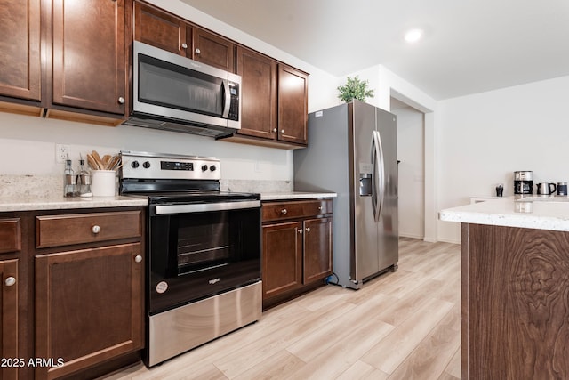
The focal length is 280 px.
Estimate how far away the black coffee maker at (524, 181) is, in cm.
394.1
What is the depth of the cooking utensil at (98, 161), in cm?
178.9
